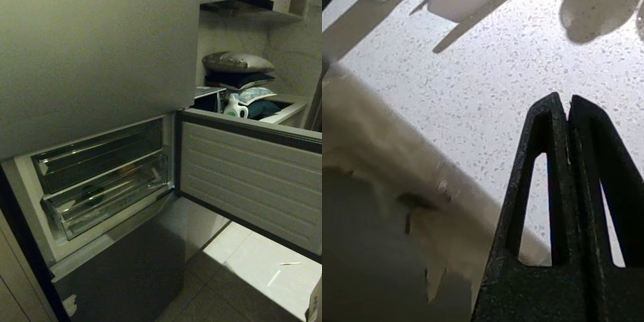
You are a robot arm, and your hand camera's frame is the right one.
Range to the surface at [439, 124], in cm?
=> 48.6 cm
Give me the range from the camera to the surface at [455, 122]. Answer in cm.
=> 47.8 cm
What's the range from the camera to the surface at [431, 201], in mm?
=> 163 mm
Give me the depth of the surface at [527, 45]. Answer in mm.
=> 483 mm
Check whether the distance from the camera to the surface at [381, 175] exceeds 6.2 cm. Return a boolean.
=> true
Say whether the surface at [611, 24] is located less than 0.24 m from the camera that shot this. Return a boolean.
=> false
